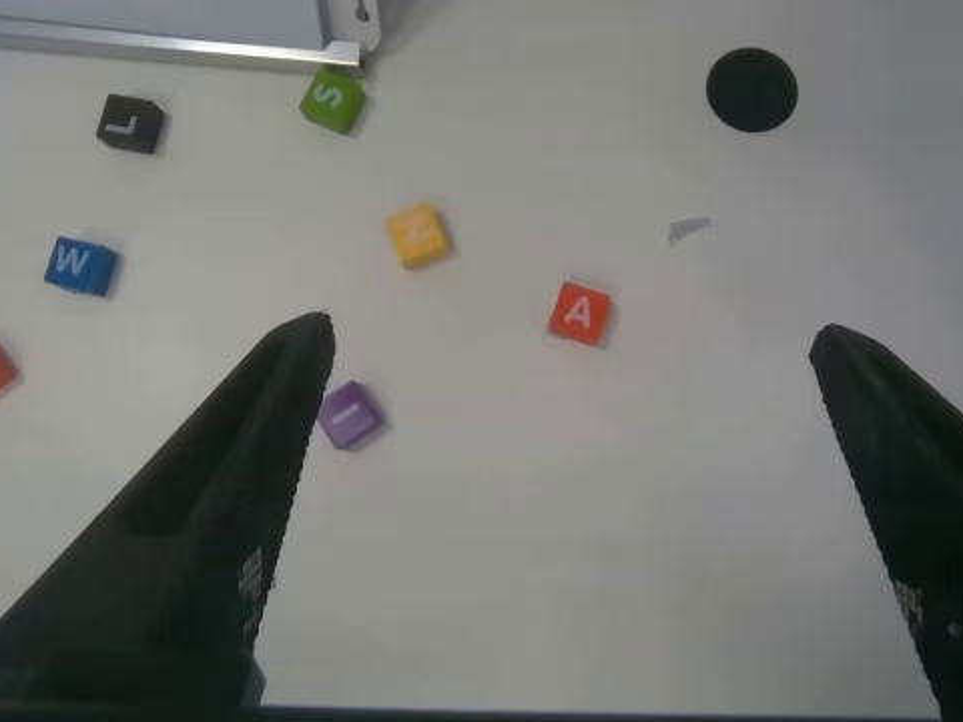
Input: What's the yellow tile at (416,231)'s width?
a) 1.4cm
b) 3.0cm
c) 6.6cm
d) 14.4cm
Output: b)
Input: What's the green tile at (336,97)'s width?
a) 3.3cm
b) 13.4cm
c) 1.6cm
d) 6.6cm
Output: a)
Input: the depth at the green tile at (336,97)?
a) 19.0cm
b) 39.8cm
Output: b)
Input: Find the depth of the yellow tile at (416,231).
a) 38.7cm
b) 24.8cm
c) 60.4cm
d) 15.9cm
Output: a)
